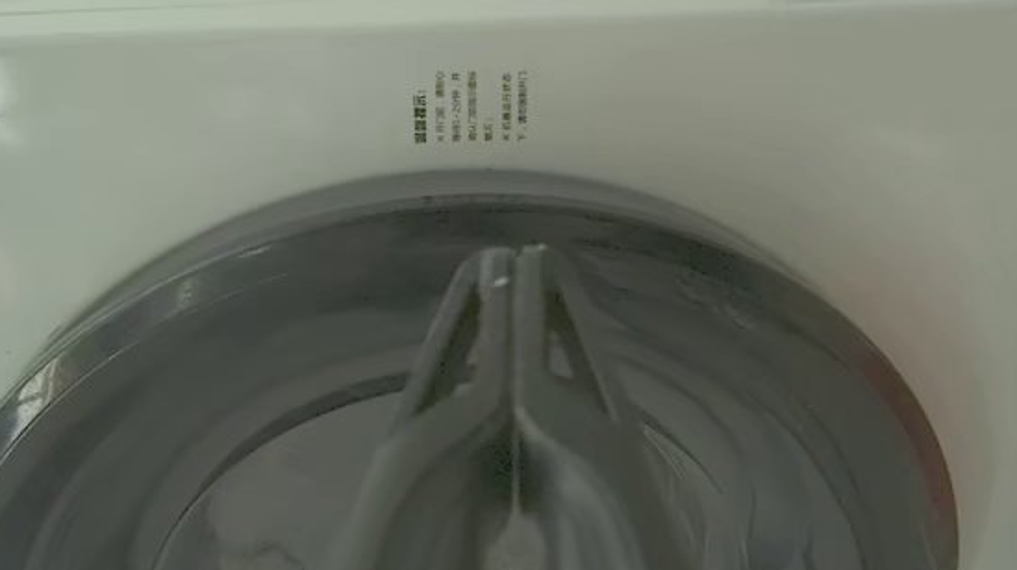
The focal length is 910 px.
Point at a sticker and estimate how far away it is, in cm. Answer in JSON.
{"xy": [467, 111], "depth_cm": 37.3}
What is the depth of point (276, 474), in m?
0.428
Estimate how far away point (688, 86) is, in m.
0.384
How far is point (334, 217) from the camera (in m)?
0.360
